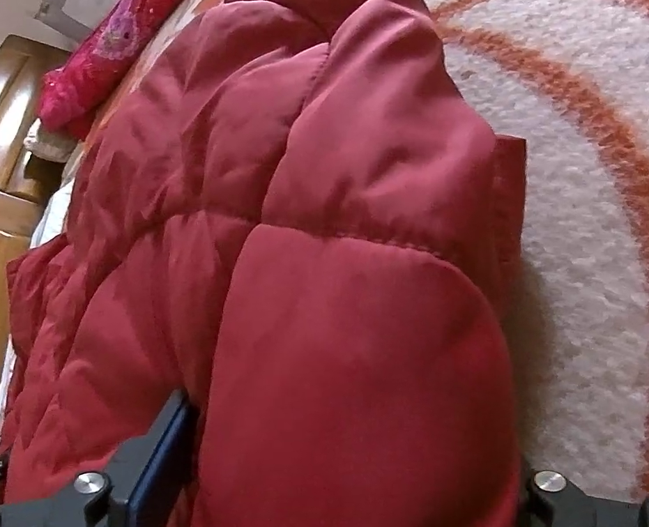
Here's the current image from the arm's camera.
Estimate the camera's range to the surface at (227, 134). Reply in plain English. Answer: The range from the camera to the surface at (227, 134) is 4.1 inches.
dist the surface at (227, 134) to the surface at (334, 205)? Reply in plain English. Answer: As the crow flies, the surface at (227, 134) to the surface at (334, 205) is 1.6 inches.
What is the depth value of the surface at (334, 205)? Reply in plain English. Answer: The camera depth at the surface at (334, 205) is 3.2 inches.
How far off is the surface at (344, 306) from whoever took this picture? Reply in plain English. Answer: In camera coordinates, the surface at (344, 306) has a depth of 2.9 inches.
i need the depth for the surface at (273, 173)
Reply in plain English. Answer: The photo places the surface at (273, 173) at a depth of 3.7 inches.
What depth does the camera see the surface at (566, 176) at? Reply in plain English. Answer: The surface at (566, 176) sits 4.6 inches from the camera.
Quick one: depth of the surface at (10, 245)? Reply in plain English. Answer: The surface at (10, 245) sits 42.7 inches from the camera.
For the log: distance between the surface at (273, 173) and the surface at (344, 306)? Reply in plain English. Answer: The surface at (273, 173) and the surface at (344, 306) are 1.5 inches apart.
